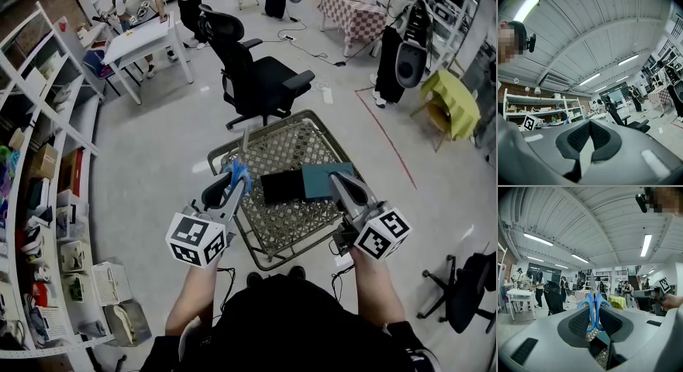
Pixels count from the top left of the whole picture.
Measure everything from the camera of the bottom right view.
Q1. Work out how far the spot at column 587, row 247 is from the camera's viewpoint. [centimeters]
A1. 234.9

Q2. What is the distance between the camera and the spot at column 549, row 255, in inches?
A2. 119.4

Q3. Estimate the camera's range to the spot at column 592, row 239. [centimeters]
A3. 183.1

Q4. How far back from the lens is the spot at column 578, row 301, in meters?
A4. 3.218

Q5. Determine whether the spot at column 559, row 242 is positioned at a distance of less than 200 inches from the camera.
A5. Yes

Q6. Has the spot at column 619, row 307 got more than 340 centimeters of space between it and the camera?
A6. No

